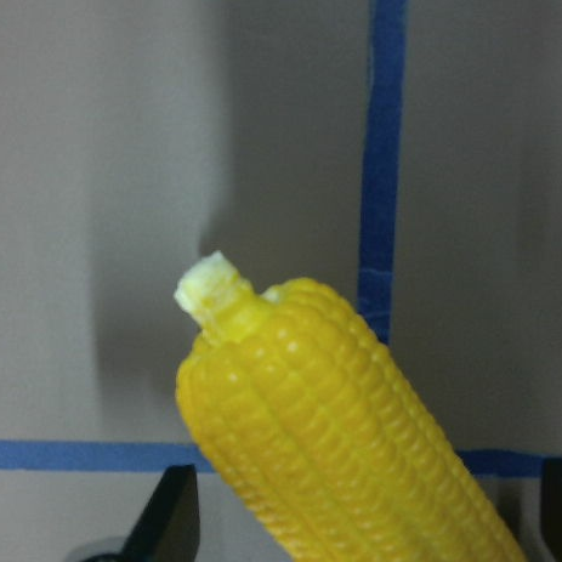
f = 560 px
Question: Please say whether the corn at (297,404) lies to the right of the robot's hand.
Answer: No.

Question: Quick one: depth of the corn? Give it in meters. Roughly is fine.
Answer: 0.12 meters.

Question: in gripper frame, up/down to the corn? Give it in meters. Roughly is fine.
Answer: Up: 0.03 meters.

